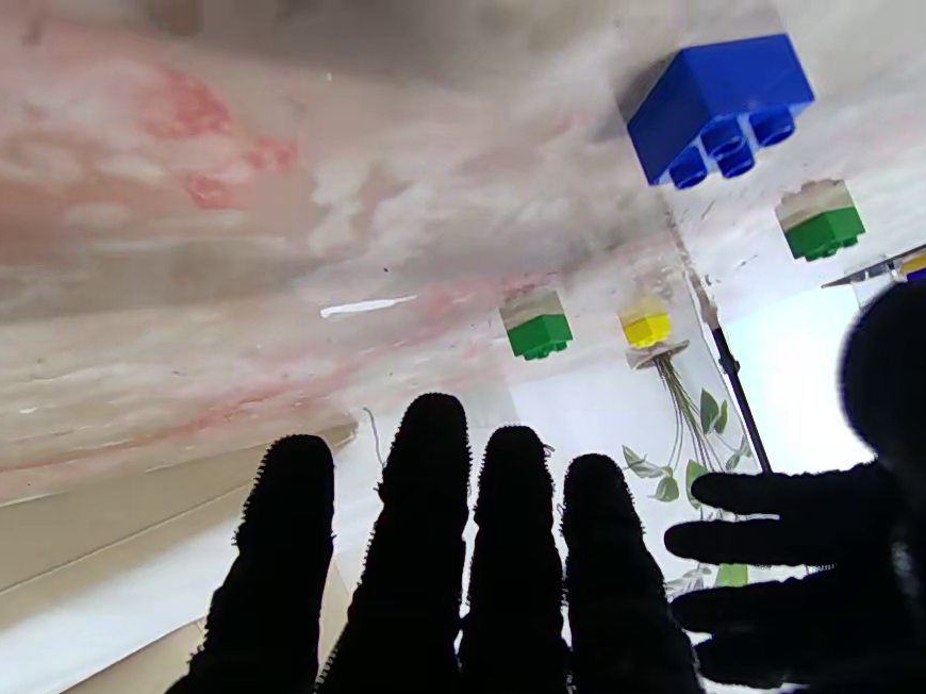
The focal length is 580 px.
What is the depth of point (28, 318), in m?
0.158
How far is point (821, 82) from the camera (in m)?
0.175
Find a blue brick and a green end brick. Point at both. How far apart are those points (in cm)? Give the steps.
Blue brick: pixel (729, 97), depth ≈ 13.3 cm
Green end brick: pixel (829, 232), depth ≈ 34.2 cm
Offset in the image plane ≈ 14.1 cm
Depth offset = 34.2 - 13.3 = 20.9 cm
Straight-line distance = √(offset in the image plane² + depth offset²) = √(14.1² + 20.9²) = 25.2 cm
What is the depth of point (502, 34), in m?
0.111
